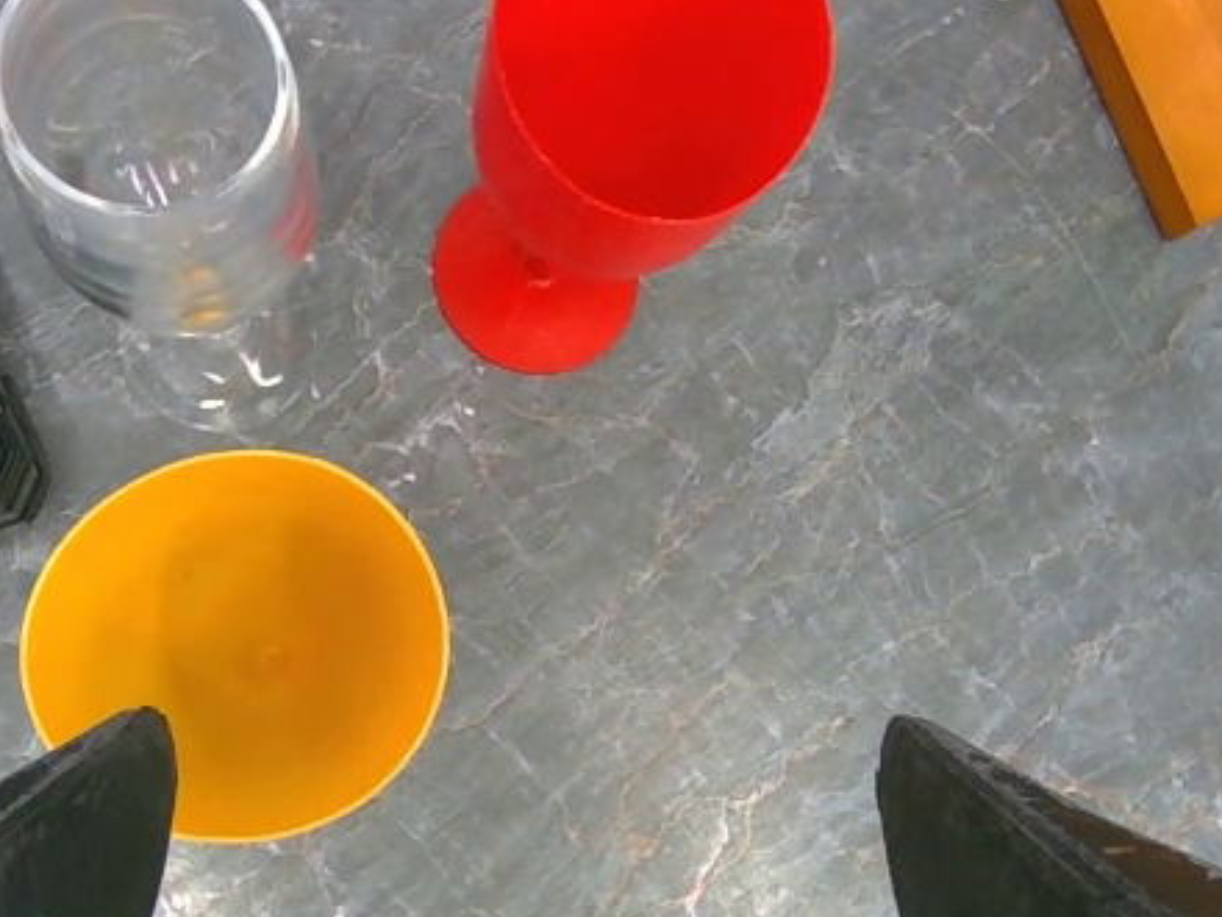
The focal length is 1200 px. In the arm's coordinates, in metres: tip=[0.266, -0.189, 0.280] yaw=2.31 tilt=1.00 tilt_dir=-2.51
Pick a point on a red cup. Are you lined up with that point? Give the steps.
Red cup: pixel (654, 79)
Spot straight below the gripper: (415, 741)
Offset right in the image ≈ 0.059 m
Offset up in the image ≈ 0.180 m
Image right, in the arm's axes = (cos(yaw), sin(yaw)) = (cos(2.31), sin(2.31)) = (-0.674, 0.739)
Image up, in the arm's axes = (-sin(yaw), cos(yaw)) = (-0.739, -0.674)
Move = offset right * image right + offset up * image up = 0.059 * (-0.674, 0.739) + 0.180 * (-0.739, -0.674) = (-0.173, -0.078) m
New position = tip + move = (0.266, -0.189) + (-0.173, -0.078) = (0.093, -0.267) m
Distance to move = sqrt((-0.173)^2 + (-0.078)^2) = 0.190 m
Lined up (within 0.02 m)? 0.190 >= 0.02, so no
